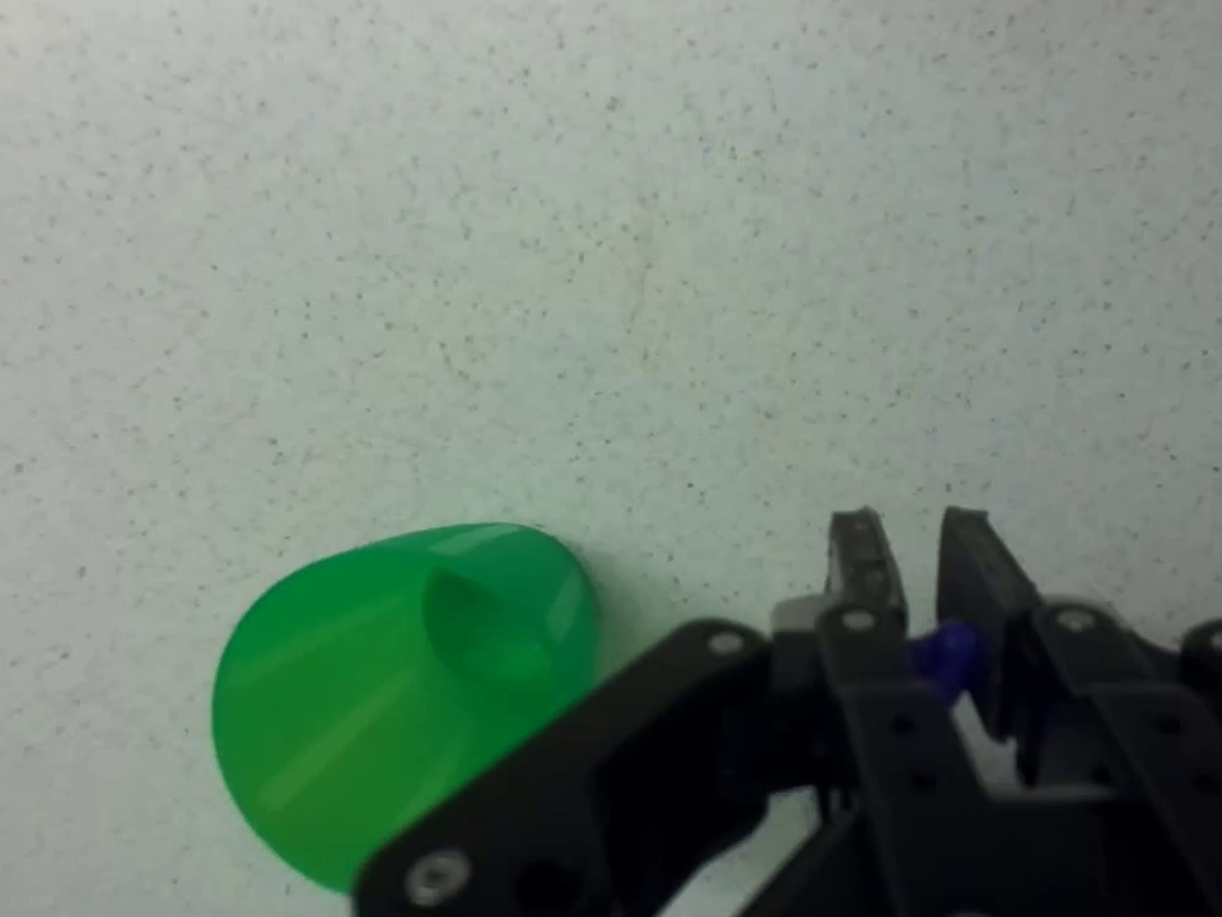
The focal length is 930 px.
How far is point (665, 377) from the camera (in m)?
0.259
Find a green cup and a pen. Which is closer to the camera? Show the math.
Green cup: pixel (337, 726), depth ≈ 19.6 cm
Pen: pixel (952, 652), depth ≈ 14.9 cm
Compare the depths: 14.9 < 19.6
Closer to the camera: pen
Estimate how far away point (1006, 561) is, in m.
0.148
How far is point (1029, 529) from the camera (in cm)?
25.9
